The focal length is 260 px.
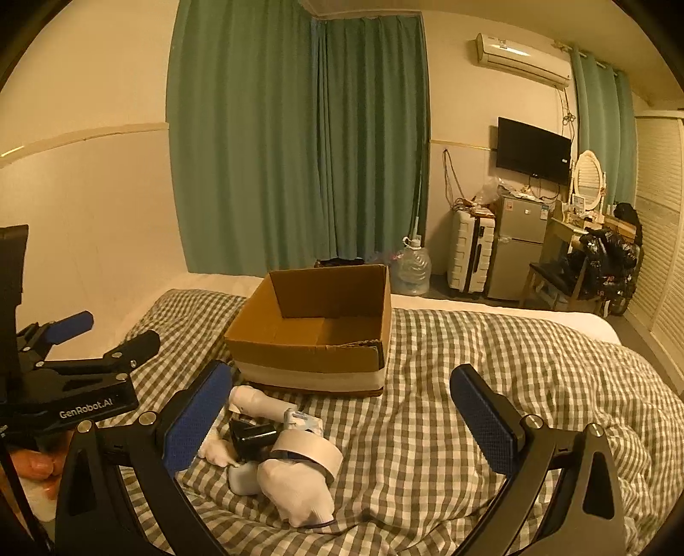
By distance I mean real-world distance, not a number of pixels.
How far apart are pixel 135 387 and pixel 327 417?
1.084 feet

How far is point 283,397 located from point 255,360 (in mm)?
82

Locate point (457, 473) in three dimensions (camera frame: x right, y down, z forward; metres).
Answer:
(0.131, 0.211, 0.222)

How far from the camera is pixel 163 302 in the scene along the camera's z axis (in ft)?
1.952

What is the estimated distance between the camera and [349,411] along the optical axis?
0.335 m

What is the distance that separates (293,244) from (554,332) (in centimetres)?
164.5

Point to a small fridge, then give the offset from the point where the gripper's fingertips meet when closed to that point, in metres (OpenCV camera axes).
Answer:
(517,252), offset (1.283, -0.284, 1.472)

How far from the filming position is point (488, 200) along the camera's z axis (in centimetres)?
171.7

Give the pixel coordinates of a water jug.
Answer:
[413, 267]

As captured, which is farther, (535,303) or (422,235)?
(422,235)

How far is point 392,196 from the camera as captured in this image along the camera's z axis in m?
2.145

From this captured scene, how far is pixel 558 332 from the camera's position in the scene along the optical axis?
370 mm

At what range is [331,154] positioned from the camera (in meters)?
2.087

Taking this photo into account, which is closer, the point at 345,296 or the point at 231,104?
the point at 345,296

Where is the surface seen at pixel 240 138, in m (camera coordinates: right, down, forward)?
(-0.499, -0.734, 1.092)

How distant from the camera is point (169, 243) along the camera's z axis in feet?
2.489

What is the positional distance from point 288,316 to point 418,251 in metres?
1.314

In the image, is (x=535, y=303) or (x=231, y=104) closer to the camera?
(x=231, y=104)

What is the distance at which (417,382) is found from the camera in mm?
365
